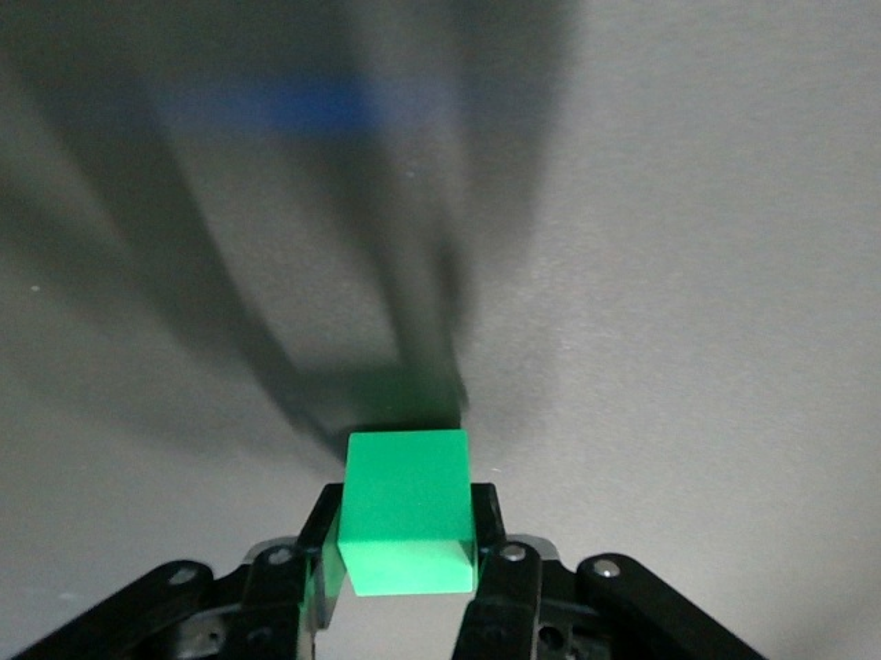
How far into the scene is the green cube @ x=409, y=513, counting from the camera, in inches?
I'd say 5.4 in.
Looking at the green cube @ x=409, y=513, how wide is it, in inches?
It's about 1.3 in across.
